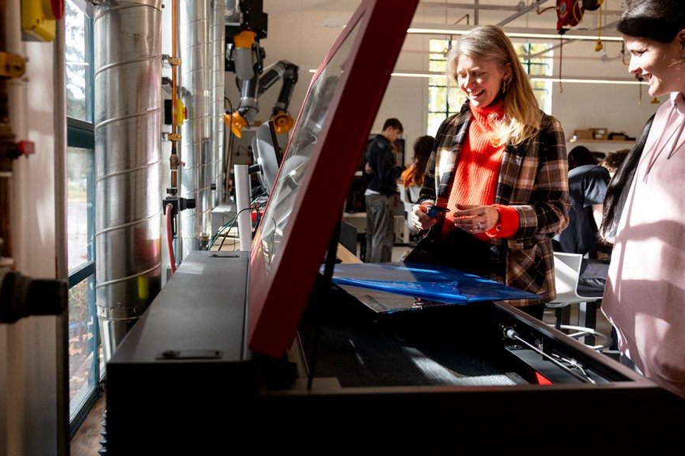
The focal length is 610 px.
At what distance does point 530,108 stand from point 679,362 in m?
0.63

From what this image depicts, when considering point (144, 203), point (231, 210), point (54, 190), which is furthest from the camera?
point (231, 210)

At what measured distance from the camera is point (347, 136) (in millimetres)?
475

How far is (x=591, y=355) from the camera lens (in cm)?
66

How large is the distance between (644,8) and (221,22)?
4.33 m

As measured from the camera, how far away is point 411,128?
38.0 feet

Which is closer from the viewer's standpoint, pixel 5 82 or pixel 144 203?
pixel 5 82

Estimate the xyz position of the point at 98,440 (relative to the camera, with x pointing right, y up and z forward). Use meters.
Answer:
(-0.78, -0.68, 1.96)

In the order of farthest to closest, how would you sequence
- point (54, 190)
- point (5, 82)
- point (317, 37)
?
point (317, 37) → point (54, 190) → point (5, 82)

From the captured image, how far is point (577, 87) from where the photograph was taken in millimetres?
12268

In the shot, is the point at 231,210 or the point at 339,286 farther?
the point at 231,210

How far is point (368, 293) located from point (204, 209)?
9.71ft

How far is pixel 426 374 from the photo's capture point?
0.74 metres

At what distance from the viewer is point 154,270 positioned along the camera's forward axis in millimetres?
1472

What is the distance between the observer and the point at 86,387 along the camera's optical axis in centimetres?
242

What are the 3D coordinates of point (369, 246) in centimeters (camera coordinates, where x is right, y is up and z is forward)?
(29, -20, 650)

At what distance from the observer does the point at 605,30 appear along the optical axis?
20.3 feet

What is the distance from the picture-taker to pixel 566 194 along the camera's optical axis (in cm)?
136

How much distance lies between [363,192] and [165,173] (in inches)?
206

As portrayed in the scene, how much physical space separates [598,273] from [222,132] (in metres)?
3.62

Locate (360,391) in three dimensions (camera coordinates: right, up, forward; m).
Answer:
(0.02, -0.14, 0.53)

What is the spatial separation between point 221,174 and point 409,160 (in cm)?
658

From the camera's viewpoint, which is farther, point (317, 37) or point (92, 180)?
point (317, 37)
